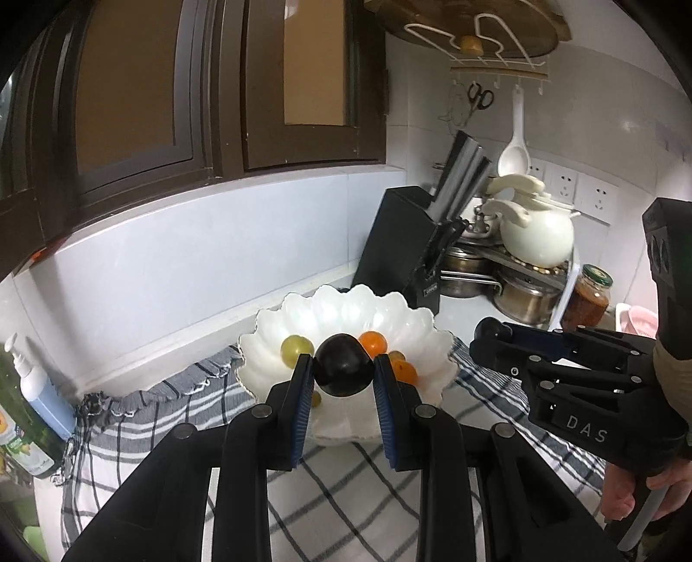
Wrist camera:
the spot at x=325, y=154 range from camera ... 0.483 m.
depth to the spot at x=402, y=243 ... 0.400 m.
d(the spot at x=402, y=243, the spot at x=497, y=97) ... 0.398 m.
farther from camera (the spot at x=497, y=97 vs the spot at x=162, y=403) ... The spot at x=497, y=97.
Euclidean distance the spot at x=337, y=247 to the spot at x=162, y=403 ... 0.422 m.
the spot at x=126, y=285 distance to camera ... 0.273 m.
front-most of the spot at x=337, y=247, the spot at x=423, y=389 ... The spot at x=423, y=389.
